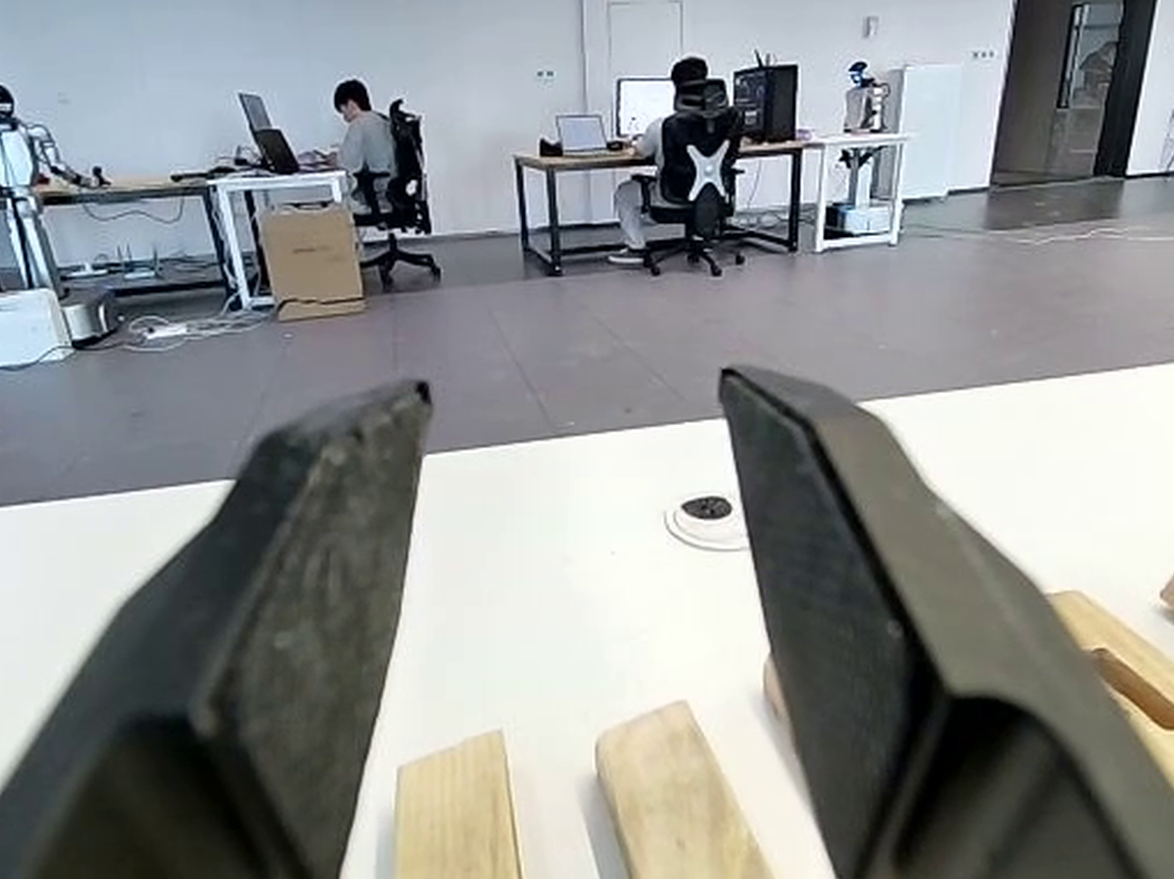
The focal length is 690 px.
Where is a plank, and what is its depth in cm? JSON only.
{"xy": [676, 815], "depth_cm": 22.5}
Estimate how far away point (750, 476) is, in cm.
8.5
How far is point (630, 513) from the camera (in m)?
0.421
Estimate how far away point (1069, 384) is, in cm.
56.0
